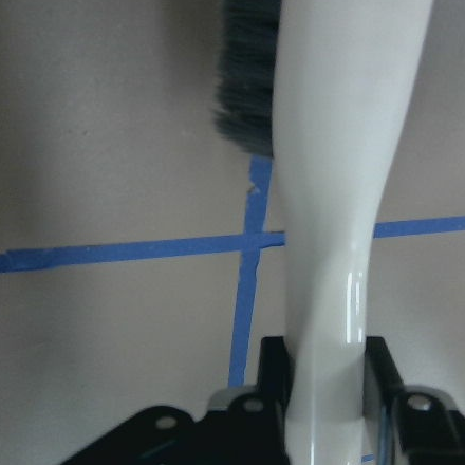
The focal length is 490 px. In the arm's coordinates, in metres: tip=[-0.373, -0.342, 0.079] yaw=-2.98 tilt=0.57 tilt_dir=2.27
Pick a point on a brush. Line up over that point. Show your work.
Brush: at (318, 67)
Where the gripper would land: (324, 365)
Error right in the picture ≈ 0.004 m
Error up in the picture ≈ 0.089 m
Picture right, in the arm's axes = (cos(yaw), sin(yaw)) = (cos(-2.98), sin(-2.98)) = (-0.987, -0.161)
Picture up, in the arm's axes = (-sin(yaw), cos(yaw)) = (0.161, -0.987)
Move = error right × picture right + error up × picture up = 0.004 × (-0.987, -0.161) + 0.089 × (0.161, -0.987) = (0.010, -0.088) m
New position = tip + move = (-0.373, -0.342) + (0.010, -0.088) = (-0.363, -0.430) m
Length of the move = √(0.010² + (-0.088)²) = 0.089 m
Lined up already (within 0.02 m)? 0.089 ≥ 0.02, so no
